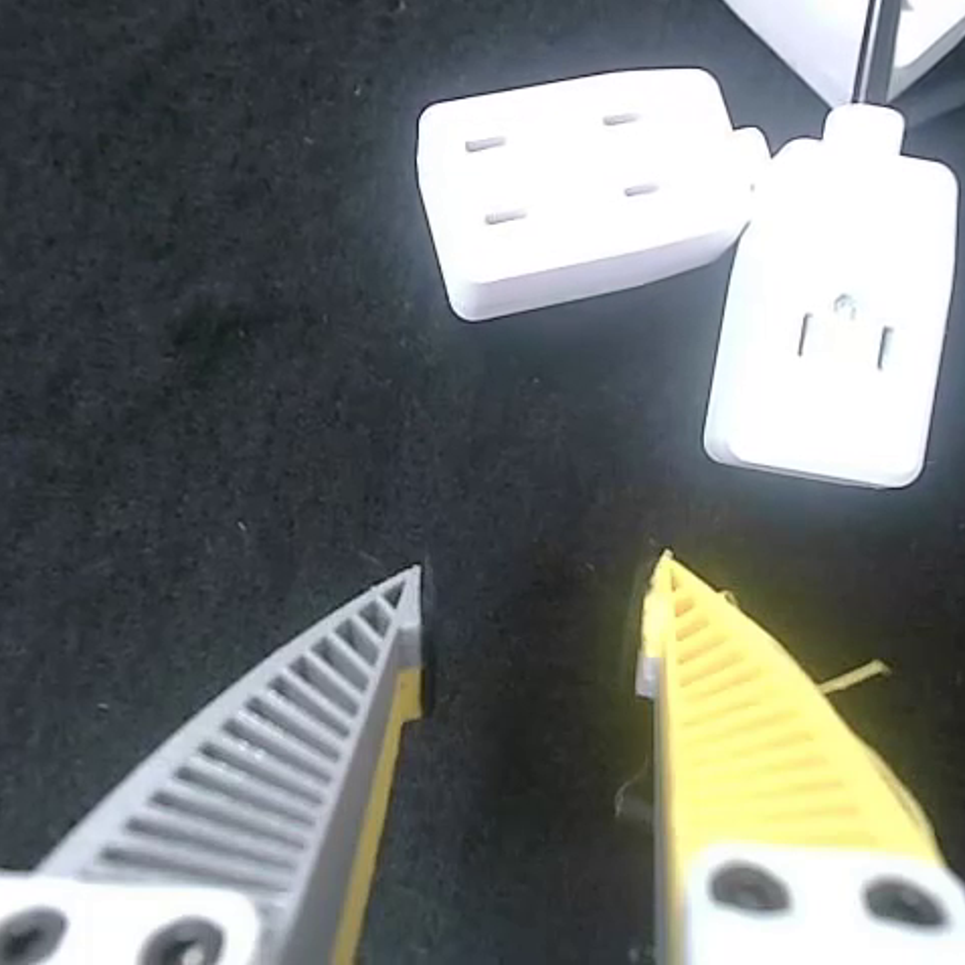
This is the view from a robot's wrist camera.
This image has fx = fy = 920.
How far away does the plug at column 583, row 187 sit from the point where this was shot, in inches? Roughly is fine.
5 in.
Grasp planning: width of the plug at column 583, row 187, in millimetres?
32 mm.
